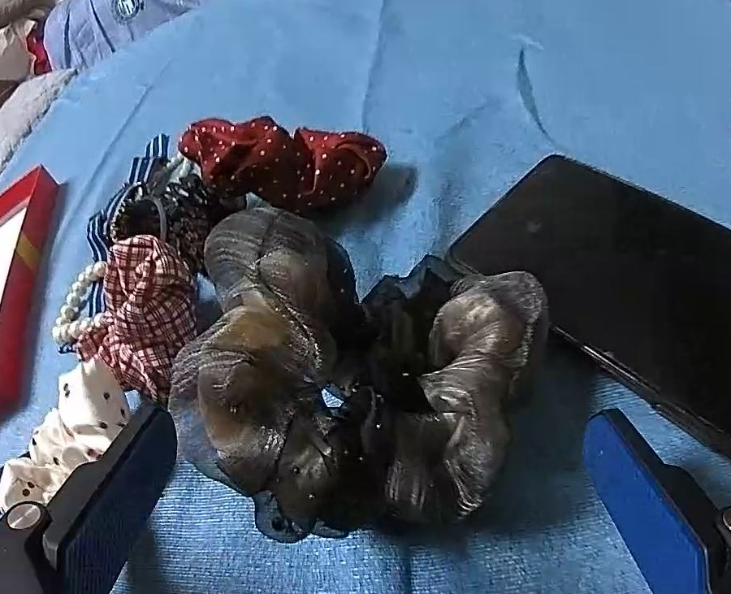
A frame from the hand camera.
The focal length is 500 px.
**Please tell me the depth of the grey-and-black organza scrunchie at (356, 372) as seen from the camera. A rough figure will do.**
136 millimeters

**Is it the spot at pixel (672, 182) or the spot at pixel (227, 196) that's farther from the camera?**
the spot at pixel (227, 196)

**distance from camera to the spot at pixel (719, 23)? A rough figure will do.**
230 millimeters

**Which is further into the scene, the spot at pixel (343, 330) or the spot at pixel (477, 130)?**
the spot at pixel (477, 130)

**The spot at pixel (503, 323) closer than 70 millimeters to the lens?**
nope

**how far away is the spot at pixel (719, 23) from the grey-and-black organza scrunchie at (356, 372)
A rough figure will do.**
323 millimeters

